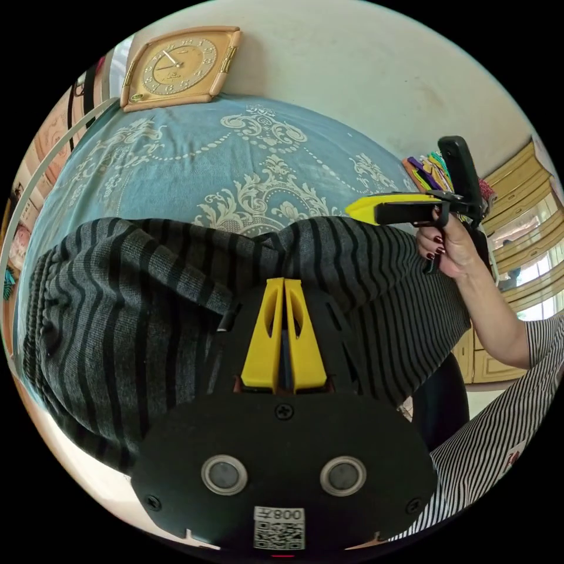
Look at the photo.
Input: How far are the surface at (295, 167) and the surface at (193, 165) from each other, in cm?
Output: 30.2 cm
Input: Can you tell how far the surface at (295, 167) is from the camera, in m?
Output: 0.438 m
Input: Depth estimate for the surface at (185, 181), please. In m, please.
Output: 0.307 m
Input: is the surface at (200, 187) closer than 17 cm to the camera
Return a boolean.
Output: false
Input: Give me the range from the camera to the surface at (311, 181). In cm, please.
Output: 44.0 cm
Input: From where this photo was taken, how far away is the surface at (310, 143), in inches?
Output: 20.4 in
